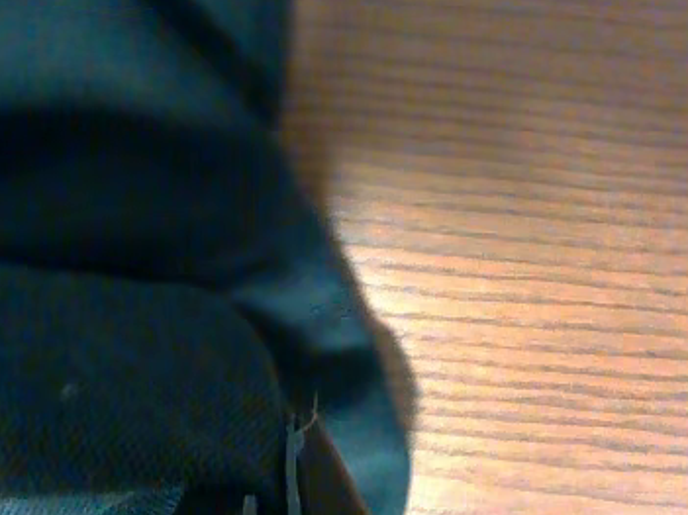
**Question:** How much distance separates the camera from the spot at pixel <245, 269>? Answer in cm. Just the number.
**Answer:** 14.4

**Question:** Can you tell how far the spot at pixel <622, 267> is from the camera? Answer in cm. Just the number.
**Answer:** 15.8

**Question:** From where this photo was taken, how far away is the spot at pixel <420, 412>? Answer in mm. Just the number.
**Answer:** 164

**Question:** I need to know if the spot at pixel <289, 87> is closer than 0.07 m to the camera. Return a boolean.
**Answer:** False

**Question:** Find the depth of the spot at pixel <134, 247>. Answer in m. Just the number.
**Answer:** 0.139

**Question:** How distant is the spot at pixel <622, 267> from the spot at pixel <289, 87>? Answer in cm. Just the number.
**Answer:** 8.9

